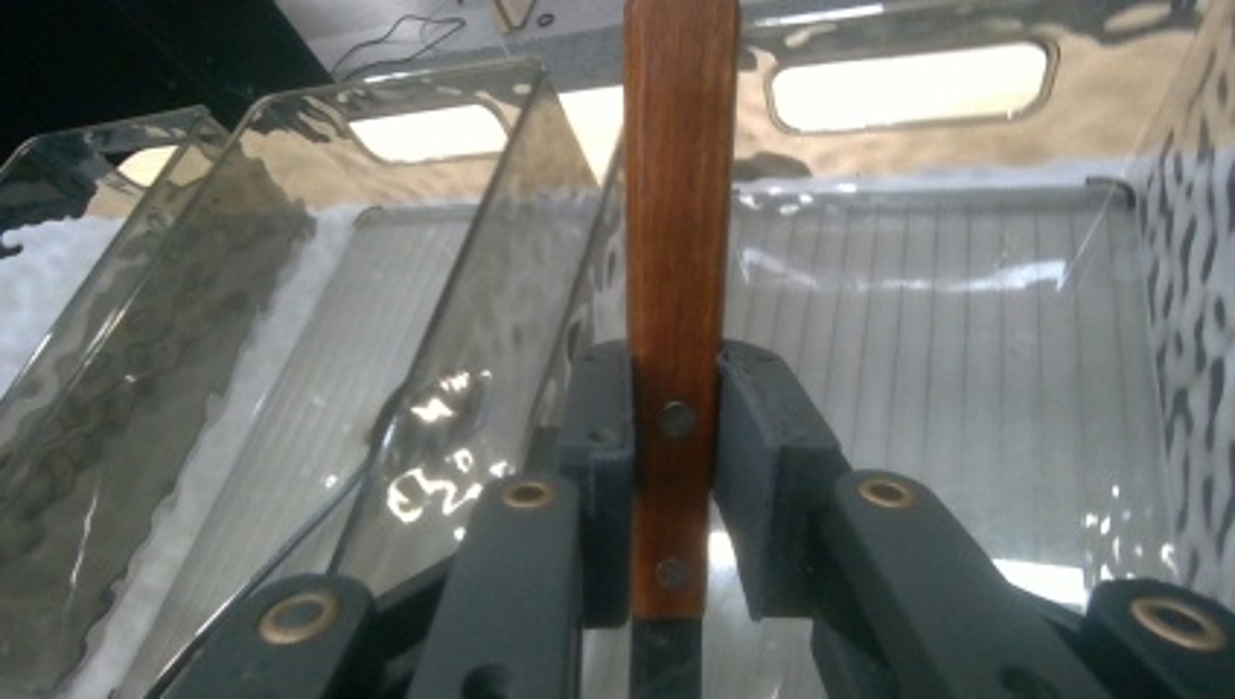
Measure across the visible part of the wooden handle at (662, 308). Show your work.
Actual size ≈ 1.2 cm
Edges: (629, 307), (719, 311)
Size in pixels = √((719 - 629)² + (311 - 307)²) = 90 px
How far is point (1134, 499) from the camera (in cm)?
17.2
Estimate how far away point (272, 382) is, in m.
0.303
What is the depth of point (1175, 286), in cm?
17.4
